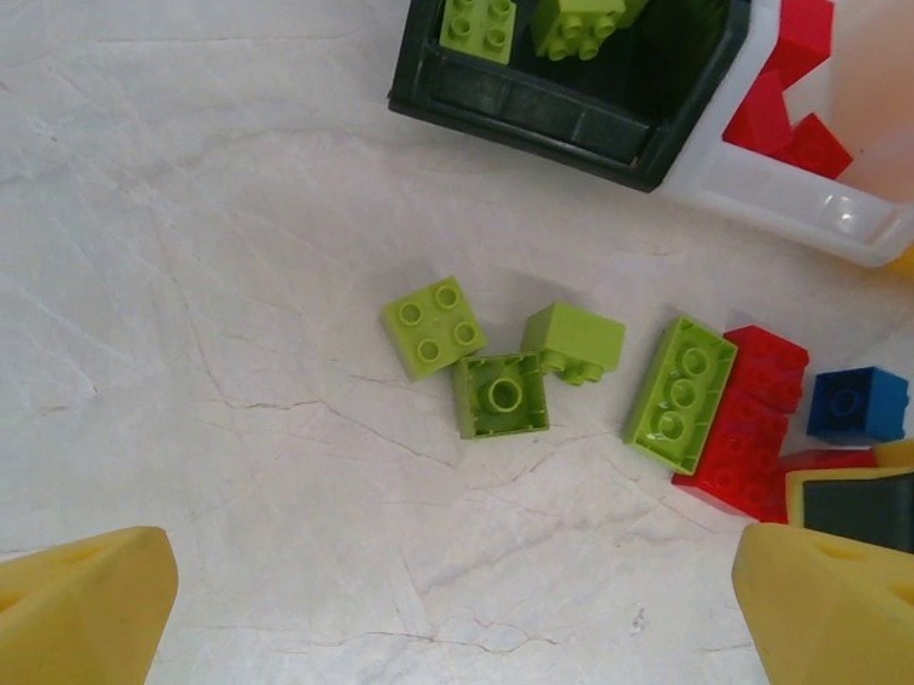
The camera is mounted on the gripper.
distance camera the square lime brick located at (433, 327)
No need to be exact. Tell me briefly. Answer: About 0.22m from the camera.
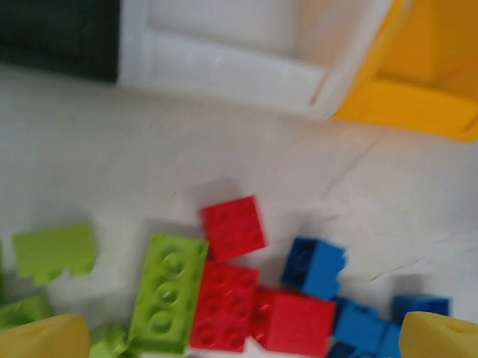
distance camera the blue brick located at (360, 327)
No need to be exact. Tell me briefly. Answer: About 0.20m from the camera.
